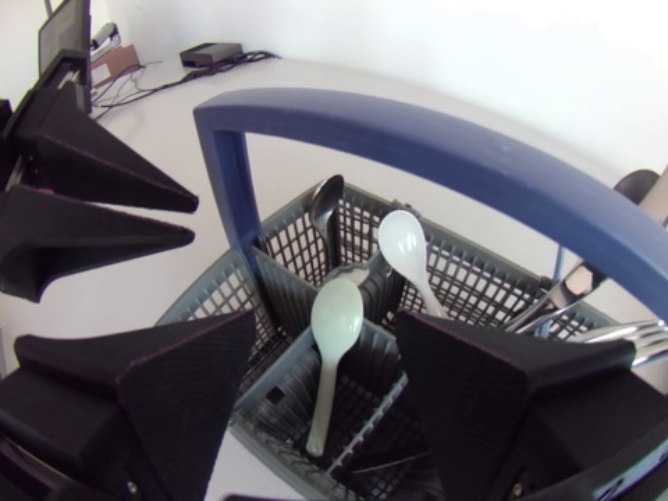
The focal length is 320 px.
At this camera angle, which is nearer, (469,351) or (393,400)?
(469,351)

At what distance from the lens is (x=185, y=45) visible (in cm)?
107.9

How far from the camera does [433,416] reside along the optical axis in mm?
81

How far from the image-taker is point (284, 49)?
30.82 inches

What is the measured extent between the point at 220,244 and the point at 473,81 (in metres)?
0.55

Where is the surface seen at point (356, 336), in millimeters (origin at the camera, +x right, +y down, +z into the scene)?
(11, 40, 144)

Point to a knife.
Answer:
(665,185)

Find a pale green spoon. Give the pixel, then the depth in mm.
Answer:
(336, 327), 143 mm

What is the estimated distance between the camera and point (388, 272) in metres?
0.19

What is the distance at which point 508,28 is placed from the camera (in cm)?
39.8

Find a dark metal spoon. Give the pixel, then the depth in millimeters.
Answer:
(327, 202), 201 millimeters

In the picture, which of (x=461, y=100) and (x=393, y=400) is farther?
(x=461, y=100)

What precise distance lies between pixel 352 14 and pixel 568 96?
49.9 centimetres

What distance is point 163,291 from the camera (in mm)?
297

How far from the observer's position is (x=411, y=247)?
0.18m

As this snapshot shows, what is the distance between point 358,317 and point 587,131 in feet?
1.93

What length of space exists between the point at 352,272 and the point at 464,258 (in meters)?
0.07

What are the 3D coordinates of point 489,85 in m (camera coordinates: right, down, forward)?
(0.306, -0.319, 0.505)

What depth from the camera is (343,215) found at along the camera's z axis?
22.0 centimetres

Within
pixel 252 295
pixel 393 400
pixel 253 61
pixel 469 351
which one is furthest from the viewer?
pixel 253 61

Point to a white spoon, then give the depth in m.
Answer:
(401, 244), 0.176 m
